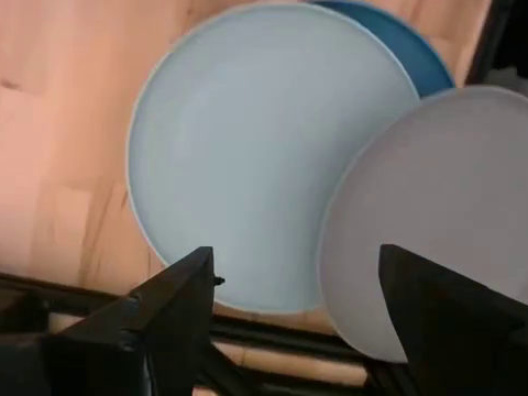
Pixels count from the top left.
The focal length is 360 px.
Can you confirm whether the gripper is to the right of the grey plate seen at (453, 209)?
Nope
Is the pale blue plate seen at (262, 155) within 50 centimeters of the gripper fingertips along a straight line?
Yep
Which way across the photo must the medium blue plate seen at (410, 43) be dragged so that it reaches the pale blue plate seen at (262, 155)? Answer right or left.
Left
For the gripper to move toward the medium blue plate seen at (410, 43), is the correct image-space direction up or down?
Up
To get the medium blue plate seen at (410, 43) to the grey plate seen at (453, 209), which way does it have to go in the frame: down or up?
Down
